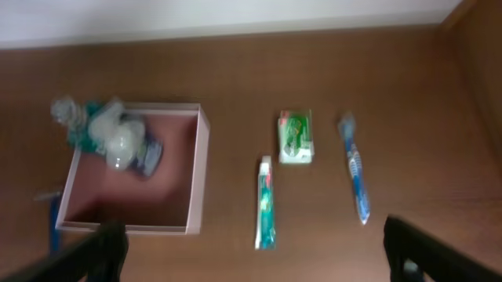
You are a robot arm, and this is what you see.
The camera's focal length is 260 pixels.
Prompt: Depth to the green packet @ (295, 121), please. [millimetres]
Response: 480

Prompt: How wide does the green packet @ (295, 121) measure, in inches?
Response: 2.4

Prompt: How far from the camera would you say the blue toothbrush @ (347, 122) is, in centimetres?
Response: 48.6

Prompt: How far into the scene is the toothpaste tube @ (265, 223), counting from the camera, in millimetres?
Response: 431

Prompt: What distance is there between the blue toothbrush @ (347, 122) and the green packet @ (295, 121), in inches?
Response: 4.0

